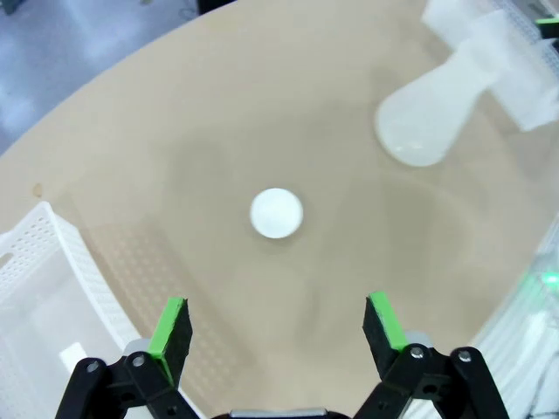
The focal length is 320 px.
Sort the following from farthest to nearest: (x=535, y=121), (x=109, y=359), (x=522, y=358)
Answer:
(x=522, y=358), (x=535, y=121), (x=109, y=359)

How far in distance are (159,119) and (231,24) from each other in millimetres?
185

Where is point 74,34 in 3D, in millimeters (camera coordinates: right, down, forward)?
(-1247, -1112, 1416)

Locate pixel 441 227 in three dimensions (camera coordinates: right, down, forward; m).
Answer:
(0.204, 0.015, 0.359)

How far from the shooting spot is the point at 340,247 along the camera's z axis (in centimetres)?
34.3

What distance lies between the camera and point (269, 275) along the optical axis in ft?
1.081

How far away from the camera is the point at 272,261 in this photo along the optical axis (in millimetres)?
333

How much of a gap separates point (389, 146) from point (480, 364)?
327 mm

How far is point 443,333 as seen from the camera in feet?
1.089

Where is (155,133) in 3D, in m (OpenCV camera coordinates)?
(-0.148, -0.098, 0.352)

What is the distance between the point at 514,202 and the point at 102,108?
598mm

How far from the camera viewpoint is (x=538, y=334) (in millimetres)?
483

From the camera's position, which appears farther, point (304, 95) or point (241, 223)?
point (304, 95)

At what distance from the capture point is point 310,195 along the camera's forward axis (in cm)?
35.2

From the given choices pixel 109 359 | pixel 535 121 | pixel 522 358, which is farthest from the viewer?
pixel 522 358

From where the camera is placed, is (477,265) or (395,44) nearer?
(477,265)

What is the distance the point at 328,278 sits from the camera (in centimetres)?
33.4

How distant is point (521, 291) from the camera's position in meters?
0.500

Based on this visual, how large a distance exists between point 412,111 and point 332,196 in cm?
14.6

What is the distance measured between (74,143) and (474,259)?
540 millimetres

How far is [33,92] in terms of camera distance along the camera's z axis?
1316mm

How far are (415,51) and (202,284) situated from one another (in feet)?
1.490
